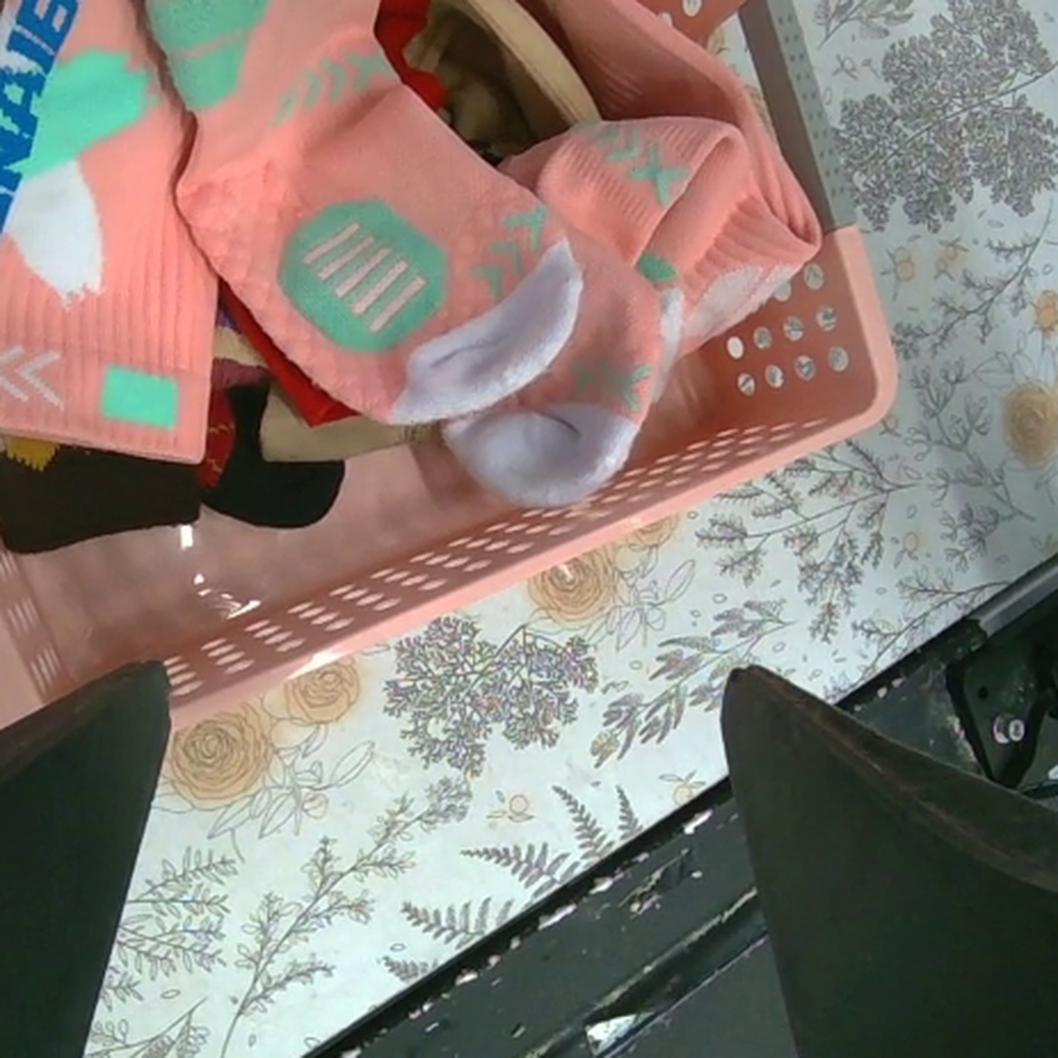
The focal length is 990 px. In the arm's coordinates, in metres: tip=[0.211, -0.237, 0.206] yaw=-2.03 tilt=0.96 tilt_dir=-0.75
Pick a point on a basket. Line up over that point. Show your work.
Basket: at (245, 604)
Spot straight below the gripper: (275, 639)
Gap right in the image ≈ 0.002 m
Gap up in the image ≈ 0.009 m
Image right, in the arm's axes = (cos(yaw), sin(yaw)) = (cos(-2.03), sin(-2.03)) = (-0.443, -0.896)
Image up, in the arm's axes = (-sin(yaw), cos(yaw)) = (0.896, -0.443)
Move = gap right × image right + gap up × image up = 0.002 × (-0.443, -0.896) + 0.009 × (0.896, -0.443) = (0.007, -0.006) m
Goal = tip + move = (0.211, -0.237) + (0.007, -0.006) = (0.218, -0.243) m
Length of the move = √(0.007² + (-0.006)²) = 0.009 m
Lined up before moving (within 0.02 m)? 0.009 < 0.02, so yes
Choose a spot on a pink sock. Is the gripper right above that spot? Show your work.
Pink sock: at (62, 291)
Spot straight below the gripper: (275, 639)
Gap right in the image ≈ -0.056 m
Gap up in the image ≈ 0.094 m
Image right, in the arm's axes = (cos(yaw), sin(yaw)) = (cos(-2.03), sin(-2.03)) = (-0.443, -0.896)
Image up, in the arm's axes = (-sin(yaw), cos(yaw)) = (0.896, -0.443)
Move = gap right × image right + gap up × image up = -0.056 × (-0.443, -0.896) + 0.094 × (0.896, -0.443) = (0.109, 0.009) m
Goal = tip + move = (0.211, -0.237) + (0.109, 0.009) = (0.320, -0.228) m
Length of the move = √(0.109² + 0.009²) = 0.109 m
Lined up (within 0.02 m)? 0.109 ≥ 0.02, so no
